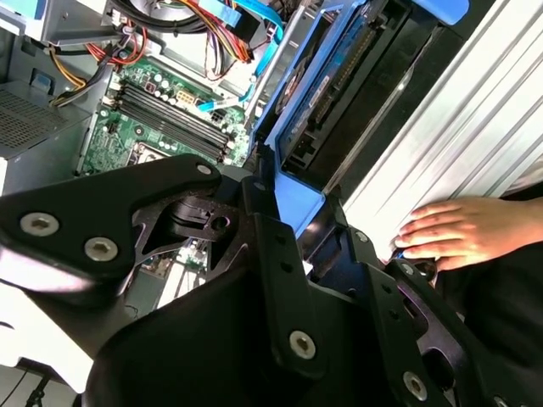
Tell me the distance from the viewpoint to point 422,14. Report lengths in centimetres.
It's 12.0 cm away.
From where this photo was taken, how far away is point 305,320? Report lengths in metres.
It's about 0.071 m away.
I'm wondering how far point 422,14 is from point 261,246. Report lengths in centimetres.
Somewhere around 10.3 cm.
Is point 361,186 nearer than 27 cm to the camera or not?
no
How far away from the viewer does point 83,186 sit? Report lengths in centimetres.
It's 7.8 cm away.
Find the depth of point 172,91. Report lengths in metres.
Estimated at 0.378 m.
